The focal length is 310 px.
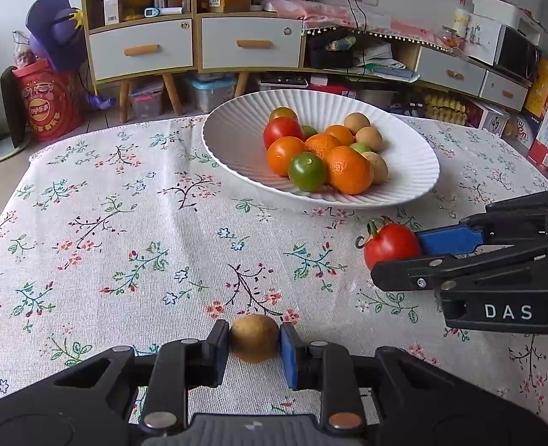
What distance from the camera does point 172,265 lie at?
19.2 cm

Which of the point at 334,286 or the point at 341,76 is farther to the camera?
the point at 341,76

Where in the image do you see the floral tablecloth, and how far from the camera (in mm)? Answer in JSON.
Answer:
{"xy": [116, 230], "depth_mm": 212}

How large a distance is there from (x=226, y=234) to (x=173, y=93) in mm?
1027

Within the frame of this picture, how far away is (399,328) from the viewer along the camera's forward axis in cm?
17.1

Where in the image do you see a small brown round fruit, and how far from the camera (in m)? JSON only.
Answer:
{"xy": [255, 337], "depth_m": 0.133}

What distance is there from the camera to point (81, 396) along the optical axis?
5.5cm

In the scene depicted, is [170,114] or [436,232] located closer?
[436,232]

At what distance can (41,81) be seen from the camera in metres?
0.828

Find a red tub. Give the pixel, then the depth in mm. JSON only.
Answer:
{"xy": [48, 103], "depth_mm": 897}

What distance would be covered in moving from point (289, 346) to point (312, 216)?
5.33 inches

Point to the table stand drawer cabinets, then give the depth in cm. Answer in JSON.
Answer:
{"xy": [196, 44], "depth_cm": 92.5}

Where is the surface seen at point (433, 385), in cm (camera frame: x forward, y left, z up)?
(7.1, -4.6, -4.4)

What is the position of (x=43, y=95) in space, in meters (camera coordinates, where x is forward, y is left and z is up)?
(0.866, 0.839, 0.507)

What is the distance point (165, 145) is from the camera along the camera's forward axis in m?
0.298

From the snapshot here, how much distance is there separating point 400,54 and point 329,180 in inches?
51.59

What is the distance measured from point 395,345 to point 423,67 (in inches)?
53.82

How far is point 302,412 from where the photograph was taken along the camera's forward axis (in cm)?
13.2

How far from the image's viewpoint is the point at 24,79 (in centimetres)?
78.9

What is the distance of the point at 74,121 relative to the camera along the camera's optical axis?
1015 mm

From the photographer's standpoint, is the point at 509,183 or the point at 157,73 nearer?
the point at 509,183
